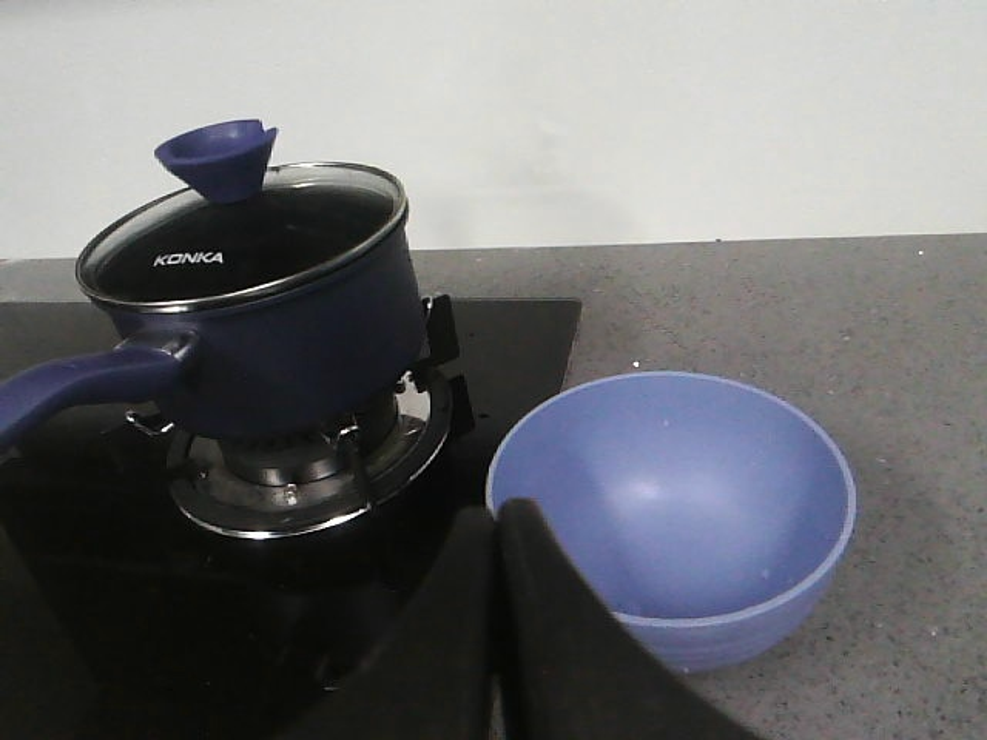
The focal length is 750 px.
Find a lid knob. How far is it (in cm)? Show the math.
Position in the image: (221, 158)
Endpoints: (175, 174), (271, 152)
Span in pixels = sqrt((271 - 175)^2 + (174 - 152)^2) = 98 px
Actual span ≈ 4.9 cm
Depth = focal length * actual span / span in pixels = 750 * 4.9 / 98 = 37.5 cm
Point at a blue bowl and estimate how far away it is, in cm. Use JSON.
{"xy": [700, 501], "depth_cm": 37.3}
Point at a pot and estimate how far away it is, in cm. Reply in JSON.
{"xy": [258, 289], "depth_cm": 34.4}
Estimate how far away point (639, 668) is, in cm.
7.1
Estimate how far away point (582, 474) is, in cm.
37.2
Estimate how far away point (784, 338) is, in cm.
51.4
